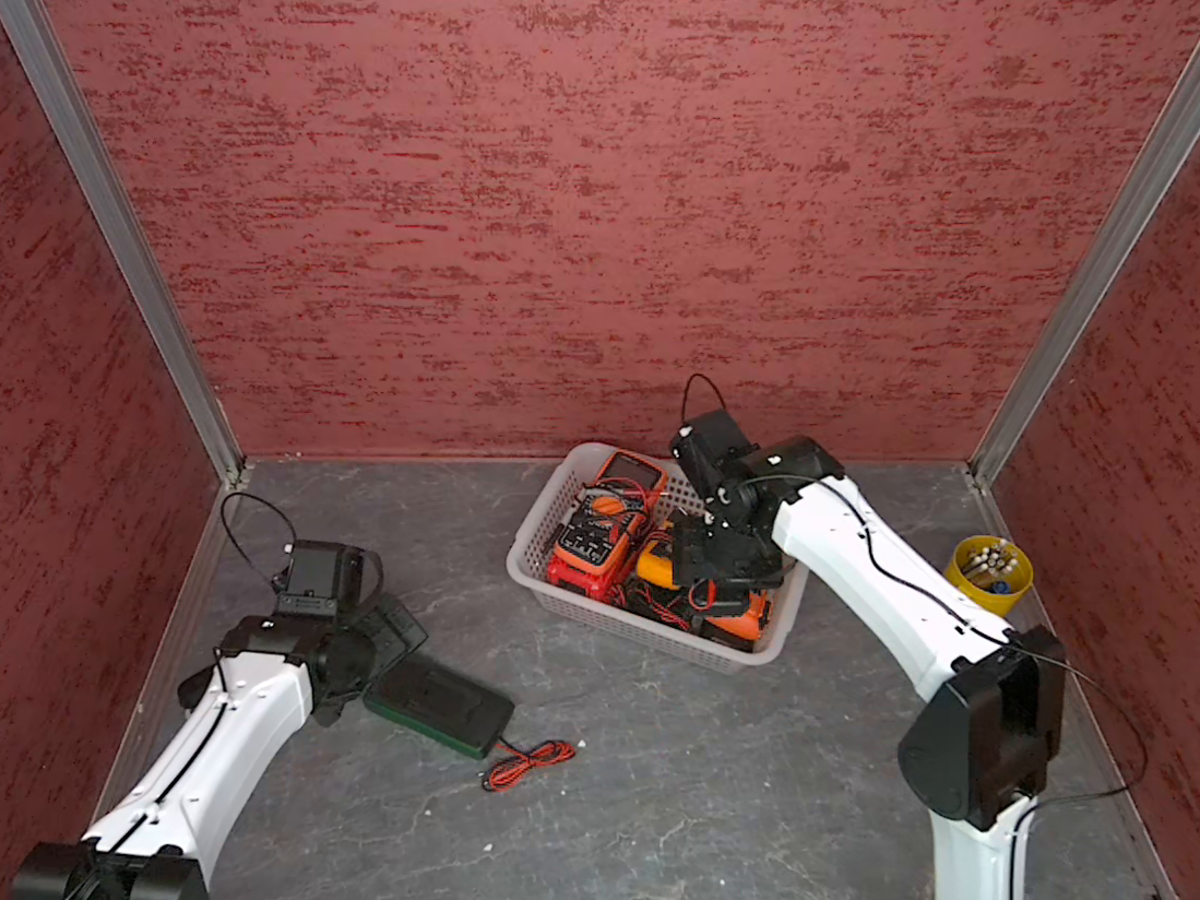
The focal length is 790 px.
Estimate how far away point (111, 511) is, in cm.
95.8
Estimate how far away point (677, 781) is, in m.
0.913
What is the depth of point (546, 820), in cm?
88.4
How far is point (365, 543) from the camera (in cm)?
114.1
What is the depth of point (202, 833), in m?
0.457
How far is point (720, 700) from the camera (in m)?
0.981
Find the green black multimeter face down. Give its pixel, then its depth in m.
(467, 715), 0.928 m
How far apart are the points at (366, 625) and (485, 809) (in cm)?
26.6
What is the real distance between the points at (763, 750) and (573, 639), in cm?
27.3
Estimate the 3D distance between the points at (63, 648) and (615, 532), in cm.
63.1
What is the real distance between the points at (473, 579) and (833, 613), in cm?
49.1
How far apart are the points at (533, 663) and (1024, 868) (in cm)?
57.3
